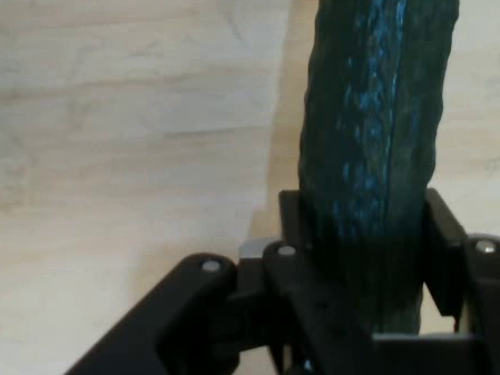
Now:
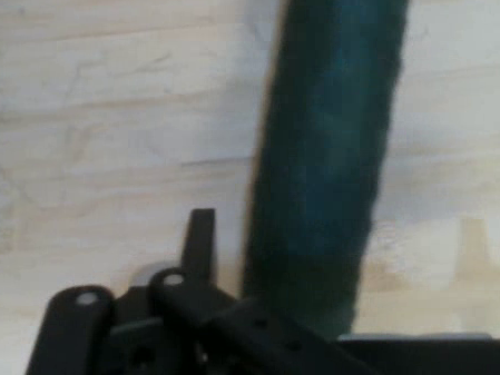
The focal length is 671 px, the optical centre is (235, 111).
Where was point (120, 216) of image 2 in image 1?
[114, 178]
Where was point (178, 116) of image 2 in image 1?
[165, 94]
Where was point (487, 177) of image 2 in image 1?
hidden
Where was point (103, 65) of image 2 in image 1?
[101, 50]
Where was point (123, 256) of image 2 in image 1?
[115, 211]
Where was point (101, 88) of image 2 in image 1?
[100, 69]
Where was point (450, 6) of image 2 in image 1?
hidden
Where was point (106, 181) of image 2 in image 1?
[102, 149]
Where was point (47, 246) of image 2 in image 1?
[52, 202]
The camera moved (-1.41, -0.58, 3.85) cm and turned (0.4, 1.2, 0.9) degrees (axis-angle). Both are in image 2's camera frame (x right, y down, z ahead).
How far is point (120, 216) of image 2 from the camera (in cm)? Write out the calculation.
In image 1: (114, 178)
Lens distortion: small
Corrected for the turn = (114, 178) rotated by (-0.4, -1.2, -0.9) degrees = (100, 185)
Parallax in y = 185 - 216 = -31 px
Pixels from centre = 185 - 111 = 74 px
Depth = (focal length * move down - pixels from centre * move ahead) / parallax = (671 * (-0.58) - 74 * 3.85) / (-31) = (-389.18 - 284.9) / (-31) = -674.08 / (-31) = 21.7 cm
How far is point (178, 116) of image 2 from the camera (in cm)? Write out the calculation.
In image 1: (165, 94)
Lens distortion: small
Corrected for the turn = (165, 94) rotated by (-0.4, -1.2, -0.9) degrees = (151, 100)
Parallax in x = 151 - 178 = -27 px
Pixels from centre = 151 - 235 = -84 px
Depth = (focal length * move right - pixels from centre * move ahead) / parallax = (671 * (-1.41) - (-84) * 3.85) / (-27) = (-946.11 - (-323.4)) / (-27) = -622.71 / (-27) = 23.1 cm
